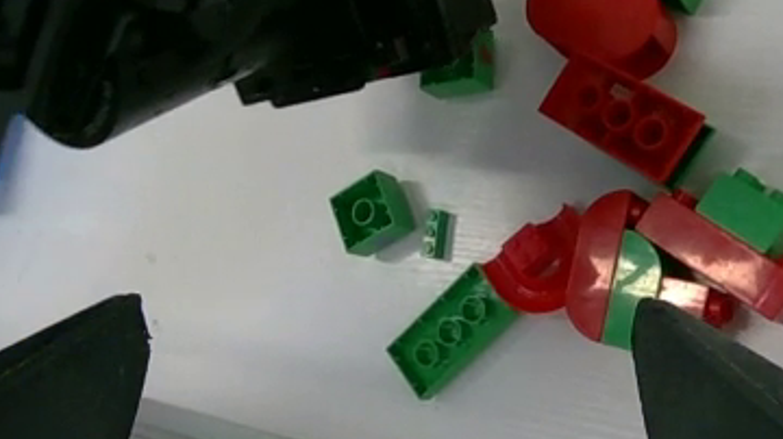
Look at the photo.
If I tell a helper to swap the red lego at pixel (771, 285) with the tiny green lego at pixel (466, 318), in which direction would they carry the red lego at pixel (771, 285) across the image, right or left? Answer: Left.
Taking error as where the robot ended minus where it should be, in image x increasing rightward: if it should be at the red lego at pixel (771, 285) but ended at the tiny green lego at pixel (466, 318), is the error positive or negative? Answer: Negative.
